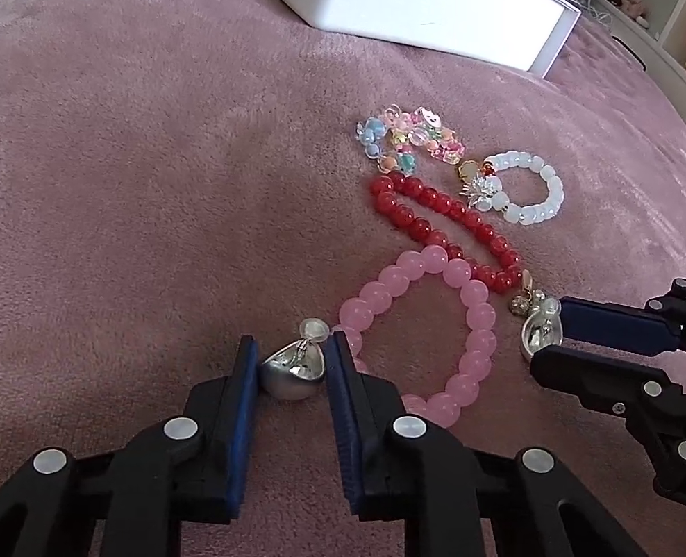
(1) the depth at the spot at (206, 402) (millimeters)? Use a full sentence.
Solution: In camera coordinates, the spot at (206, 402) has a depth of 85 millimetres.
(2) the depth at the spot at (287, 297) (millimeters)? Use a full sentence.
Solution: In camera coordinates, the spot at (287, 297) has a depth of 140 millimetres.
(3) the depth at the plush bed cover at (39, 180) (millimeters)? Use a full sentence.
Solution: In camera coordinates, the plush bed cover at (39, 180) has a depth of 103 millimetres.
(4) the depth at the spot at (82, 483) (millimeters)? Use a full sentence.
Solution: In camera coordinates, the spot at (82, 483) has a depth of 59 millimetres.
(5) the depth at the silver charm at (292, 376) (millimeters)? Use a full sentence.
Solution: In camera coordinates, the silver charm at (292, 376) has a depth of 118 millimetres.
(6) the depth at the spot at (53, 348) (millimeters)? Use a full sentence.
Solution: In camera coordinates, the spot at (53, 348) has a depth of 88 millimetres.
